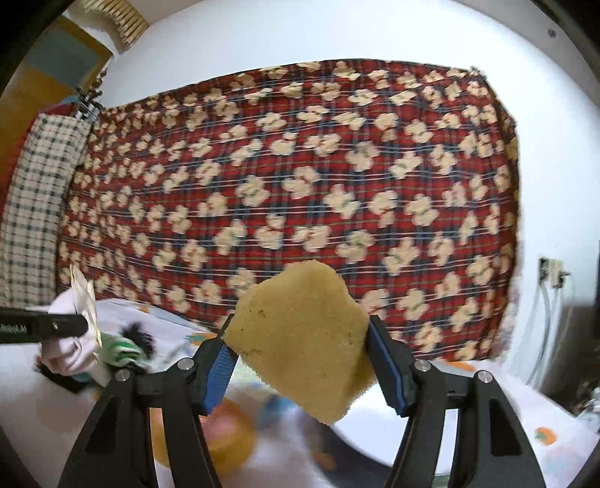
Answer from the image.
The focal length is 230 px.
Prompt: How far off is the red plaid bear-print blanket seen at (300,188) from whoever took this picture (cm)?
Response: 48.5 cm

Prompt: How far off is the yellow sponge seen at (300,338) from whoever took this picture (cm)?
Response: 9.4 cm

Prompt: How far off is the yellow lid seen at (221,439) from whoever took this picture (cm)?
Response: 14.1 cm

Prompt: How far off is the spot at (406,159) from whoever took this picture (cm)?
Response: 46.1 cm

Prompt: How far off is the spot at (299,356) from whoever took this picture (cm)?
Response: 9.3 cm

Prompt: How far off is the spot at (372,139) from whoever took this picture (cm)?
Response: 46.2 cm

